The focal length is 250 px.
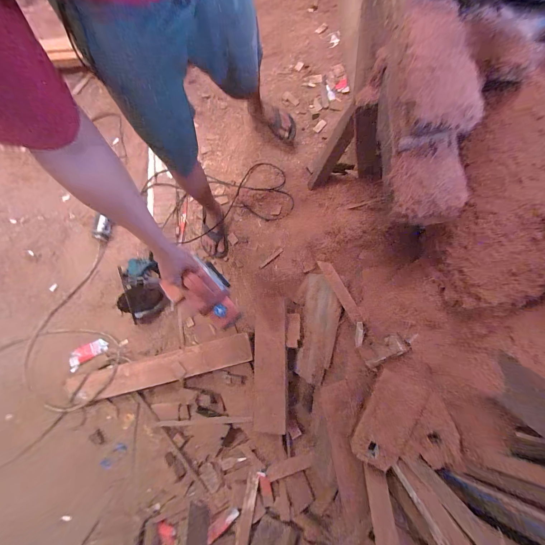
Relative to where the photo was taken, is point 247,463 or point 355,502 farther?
point 247,463

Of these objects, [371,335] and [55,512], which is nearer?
[371,335]

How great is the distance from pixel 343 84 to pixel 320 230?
100.0cm

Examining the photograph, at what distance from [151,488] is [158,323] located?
67.3 centimetres

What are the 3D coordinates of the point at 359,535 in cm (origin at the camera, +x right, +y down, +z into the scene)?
(28.4, 85.8, 82.5)

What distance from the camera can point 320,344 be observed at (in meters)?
0.937

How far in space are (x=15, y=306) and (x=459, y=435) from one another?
187.7cm

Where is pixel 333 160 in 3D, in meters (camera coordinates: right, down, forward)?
(0.252, -0.463, 1.049)

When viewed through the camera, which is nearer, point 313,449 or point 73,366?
point 313,449

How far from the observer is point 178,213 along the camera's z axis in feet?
4.075

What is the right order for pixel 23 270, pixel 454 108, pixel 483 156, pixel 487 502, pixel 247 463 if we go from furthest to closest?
1. pixel 23 270
2. pixel 247 463
3. pixel 487 502
4. pixel 483 156
5. pixel 454 108

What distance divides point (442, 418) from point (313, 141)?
4.447ft

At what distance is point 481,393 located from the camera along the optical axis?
778 millimetres

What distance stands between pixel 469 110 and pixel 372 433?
2.974 ft

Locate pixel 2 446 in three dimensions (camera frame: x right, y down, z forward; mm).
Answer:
(-1117, 722, 1047)

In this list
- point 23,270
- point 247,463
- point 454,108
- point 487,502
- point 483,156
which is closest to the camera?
point 454,108

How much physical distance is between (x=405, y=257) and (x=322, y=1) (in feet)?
6.132

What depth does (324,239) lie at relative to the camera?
1073 millimetres

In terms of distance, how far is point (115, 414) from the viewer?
109.4 cm

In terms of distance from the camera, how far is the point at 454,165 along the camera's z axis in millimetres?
570

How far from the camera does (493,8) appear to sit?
0.653 meters

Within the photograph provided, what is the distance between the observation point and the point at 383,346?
0.782 m

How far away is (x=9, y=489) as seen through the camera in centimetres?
102.8
